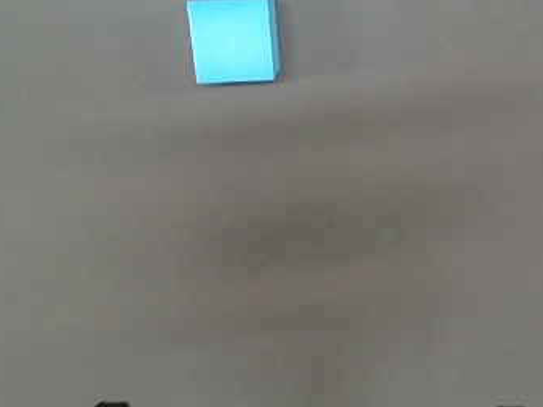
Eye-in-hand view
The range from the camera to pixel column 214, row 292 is 600 millimeters.
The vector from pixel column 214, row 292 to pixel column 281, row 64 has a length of 225 millimeters.
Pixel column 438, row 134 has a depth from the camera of 533 millimeters.
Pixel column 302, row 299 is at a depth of 597 millimeters.
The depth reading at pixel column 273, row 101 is 535 millimeters.
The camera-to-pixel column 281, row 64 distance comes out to 523 millimeters.
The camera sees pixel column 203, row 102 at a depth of 542 millimeters.
